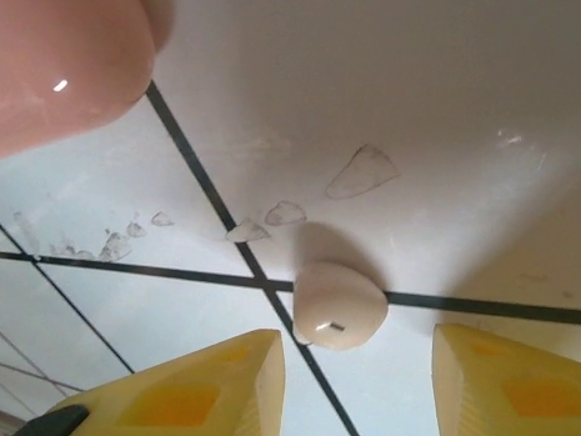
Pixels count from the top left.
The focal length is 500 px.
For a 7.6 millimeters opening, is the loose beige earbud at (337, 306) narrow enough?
Nope.

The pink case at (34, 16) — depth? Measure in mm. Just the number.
62

